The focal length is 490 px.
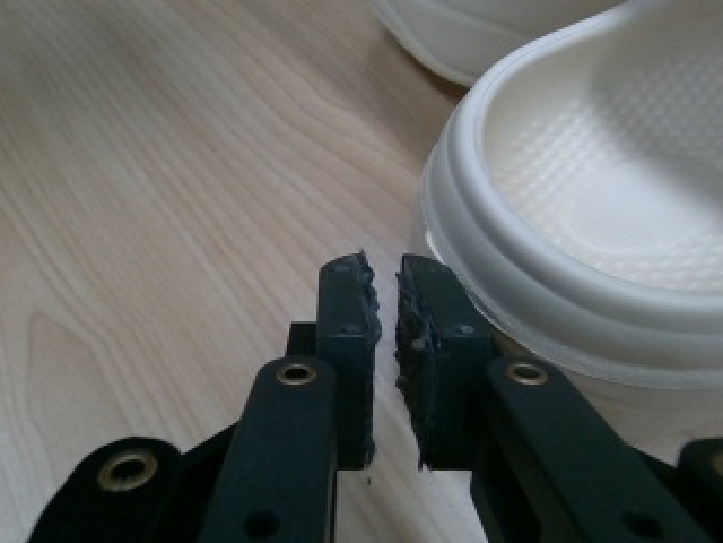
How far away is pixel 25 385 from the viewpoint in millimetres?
140

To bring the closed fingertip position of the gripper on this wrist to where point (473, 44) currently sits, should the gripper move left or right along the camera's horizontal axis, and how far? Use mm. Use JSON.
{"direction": "right", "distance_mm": 34}

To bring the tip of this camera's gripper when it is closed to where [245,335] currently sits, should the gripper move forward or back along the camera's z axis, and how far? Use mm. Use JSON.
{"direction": "forward", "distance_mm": 33}

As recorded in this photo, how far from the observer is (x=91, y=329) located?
0.487ft

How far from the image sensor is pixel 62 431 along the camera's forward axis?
0.133 m

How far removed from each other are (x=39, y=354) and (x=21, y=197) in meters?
0.066

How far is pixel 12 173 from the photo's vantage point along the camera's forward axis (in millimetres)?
181

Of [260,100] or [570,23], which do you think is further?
[260,100]

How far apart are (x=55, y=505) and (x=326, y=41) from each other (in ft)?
0.666

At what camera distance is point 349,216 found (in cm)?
16.5

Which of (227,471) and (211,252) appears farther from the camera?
(211,252)

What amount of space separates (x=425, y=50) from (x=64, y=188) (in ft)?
0.470

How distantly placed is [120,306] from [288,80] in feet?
0.364

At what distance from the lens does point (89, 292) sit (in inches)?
6.09

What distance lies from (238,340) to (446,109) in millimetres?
115

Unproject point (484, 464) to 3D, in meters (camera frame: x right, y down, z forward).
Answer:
(0.019, 0.029, 0.075)

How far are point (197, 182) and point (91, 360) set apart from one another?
0.231 ft

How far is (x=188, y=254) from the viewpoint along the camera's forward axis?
16.0 centimetres

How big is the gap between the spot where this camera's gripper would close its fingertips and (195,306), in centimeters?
6.8

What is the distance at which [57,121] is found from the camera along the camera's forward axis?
0.194 m

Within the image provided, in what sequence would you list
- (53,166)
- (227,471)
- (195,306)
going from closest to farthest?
(227,471), (195,306), (53,166)

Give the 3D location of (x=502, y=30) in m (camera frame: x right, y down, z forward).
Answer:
(0.045, -0.078, 0.159)

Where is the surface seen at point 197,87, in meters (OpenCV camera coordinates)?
(-0.068, -0.076, 0.200)

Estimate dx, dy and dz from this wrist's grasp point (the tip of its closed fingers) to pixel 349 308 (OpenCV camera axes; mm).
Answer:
(-7, 0, -29)

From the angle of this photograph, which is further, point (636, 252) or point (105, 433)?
point (636, 252)

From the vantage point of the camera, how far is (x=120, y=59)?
0.211m

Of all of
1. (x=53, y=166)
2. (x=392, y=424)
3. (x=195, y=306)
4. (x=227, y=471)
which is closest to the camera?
(x=227, y=471)
